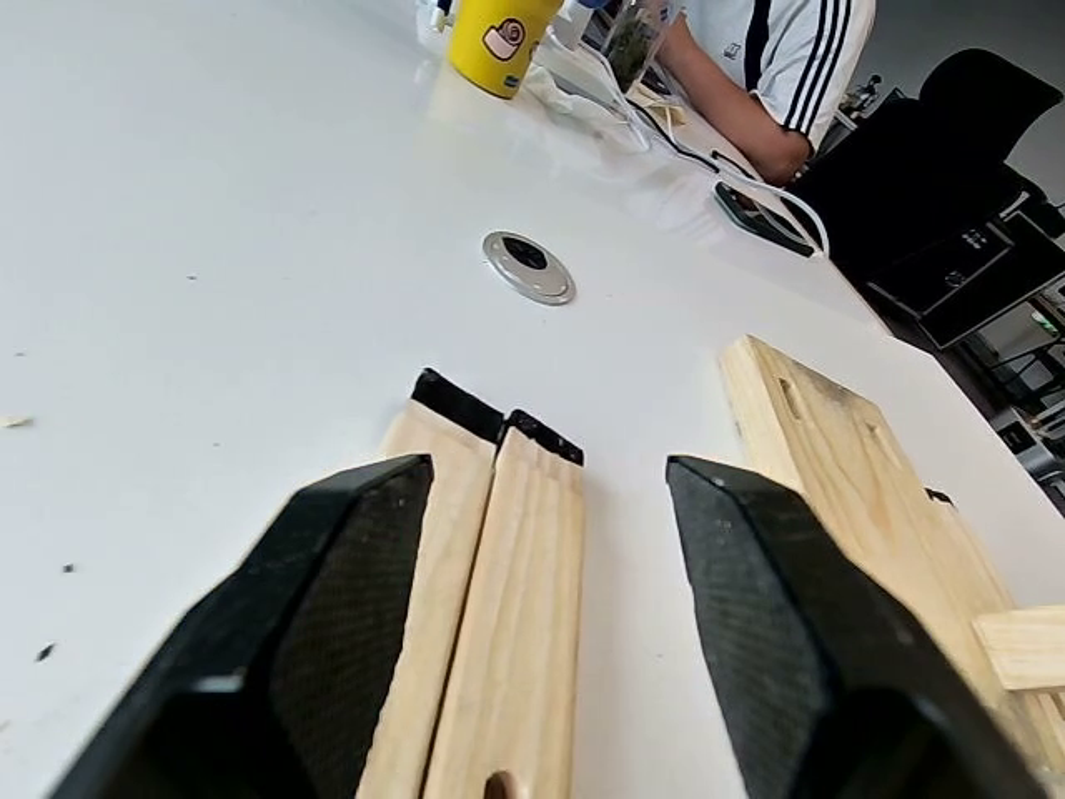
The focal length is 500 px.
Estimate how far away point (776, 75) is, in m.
0.90
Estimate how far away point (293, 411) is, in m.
0.17
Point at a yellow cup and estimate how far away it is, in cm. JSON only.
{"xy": [496, 34], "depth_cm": 42.4}
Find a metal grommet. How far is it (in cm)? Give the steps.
Pixel: (516, 257)
Edges: (486, 236), (570, 299)
Size in the image = √((570 − 486)² + (299 − 236)²) = 105 px
True size ≈ 6.0 cm
Distance from the camera = focal length × true size / size in the image = 500 × 6.0 / 105 = 28.6 cm
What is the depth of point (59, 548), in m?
0.12
